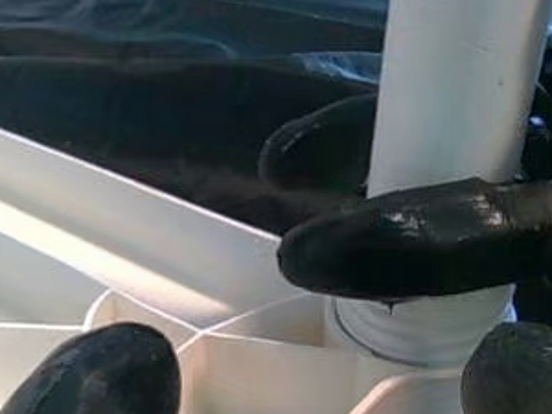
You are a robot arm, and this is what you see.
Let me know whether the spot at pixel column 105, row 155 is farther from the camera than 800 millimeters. No.
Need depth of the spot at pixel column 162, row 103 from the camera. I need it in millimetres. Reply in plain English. About 394 millimeters from the camera.
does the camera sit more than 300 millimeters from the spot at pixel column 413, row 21 No.
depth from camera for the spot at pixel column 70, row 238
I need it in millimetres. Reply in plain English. Estimated at 321 millimeters.
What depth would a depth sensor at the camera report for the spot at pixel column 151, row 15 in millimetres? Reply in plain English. About 586 millimeters.
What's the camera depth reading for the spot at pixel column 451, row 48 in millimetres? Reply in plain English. The spot at pixel column 451, row 48 sits about 188 millimeters away.
